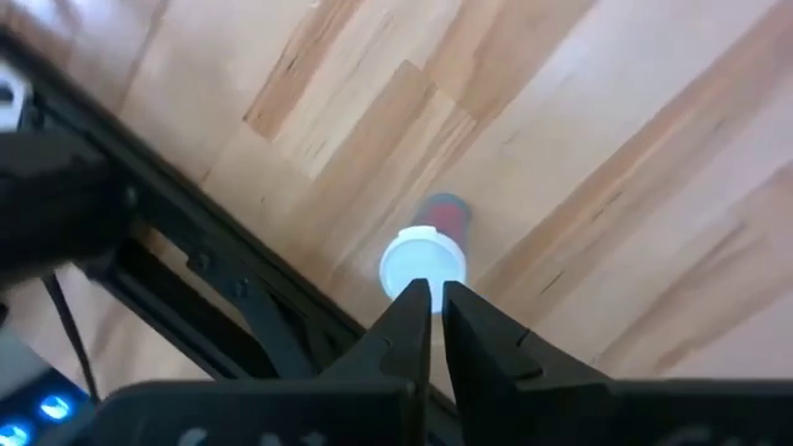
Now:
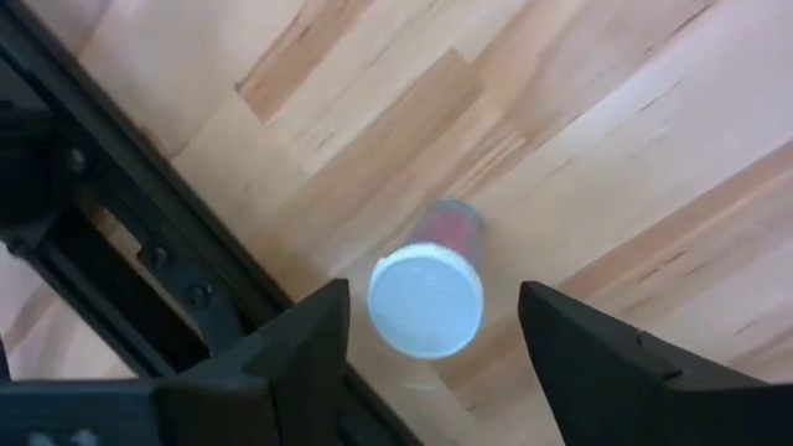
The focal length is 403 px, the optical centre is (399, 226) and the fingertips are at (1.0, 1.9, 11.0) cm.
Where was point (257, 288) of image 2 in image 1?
[285, 277]
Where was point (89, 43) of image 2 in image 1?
[126, 102]
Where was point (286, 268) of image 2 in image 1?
[305, 259]
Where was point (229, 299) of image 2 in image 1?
[264, 288]
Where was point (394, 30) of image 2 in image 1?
[360, 51]
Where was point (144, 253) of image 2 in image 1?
[191, 261]
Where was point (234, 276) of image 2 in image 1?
[264, 270]
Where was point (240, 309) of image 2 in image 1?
[274, 295]
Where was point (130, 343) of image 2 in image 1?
[192, 342]
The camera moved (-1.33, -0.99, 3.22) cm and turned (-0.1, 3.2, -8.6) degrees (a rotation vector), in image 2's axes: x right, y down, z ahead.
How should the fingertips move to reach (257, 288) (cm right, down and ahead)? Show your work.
Same point in image 1: (285, 277)
Lens distortion: small
Corrected for the turn = (285, 277) rotated by (0.1, -3.2, 8.6) degrees = (254, 258)
Disparity in y = 258 - 288 = -30 px
Pixels from centre = 258 - 226 = 32 px
Depth = (focal length * move down - pixels from centre * move ahead) / disparity = (403 * (-0.99) - 32 * 3.22) / (-30) = (-398.97 - 103.04) / (-30) = -502.01 / (-30) = 16.7 cm
Right of the camera = (x - centre x) * depth / focal length = (257 - 399) * 16.7 / 403 = -5.9 cm
Down from the camera = (y - centre y) * depth / focal length = (288 - 226) * 16.7 / 403 = 2.6 cm
Offset = (right, down, depth) - fingertips = (-5.9, 2.6, 16.7) - (1.0, 1.9, 11.0) = (-6.9, 0.7, 5.7) cm
If I closed now, would that point be between the fingertips? no
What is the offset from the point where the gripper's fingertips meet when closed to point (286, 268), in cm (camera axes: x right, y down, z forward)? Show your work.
Same point in image 1: (305, 259)
Lens distortion: small
Corrected for the turn = (305, 259) rotated by (0.1, -3.2, 8.6) degrees = (277, 242)
Disparity in y = 242 - 268 = -26 px
Pixels from centre = 242 - 226 = 16 px
Depth = (focal length * move down - pixels from centre * move ahead) / disparity = (403 * (-0.99) - 16 * 3.22) / (-26) = (-398.97 - 51.52) / (-26) = -450.49 / (-26) = 17.3 cm
Right of the camera = (x - centre x) * depth / focal length = (286 - 399) * 17.3 / 403 = -4.9 cm
Down from the camera = (y - centre y) * depth / focal length = (268 - 226) * 17.3 / 403 = 1.8 cm
Offset = (right, down, depth) - fingertips = (-4.9, 1.8, 17.3) - (1.0, 1.9, 11.0) = (-5.9, -0.1, 6.3) cm
If I closed now, would that point be between the fingertips? no
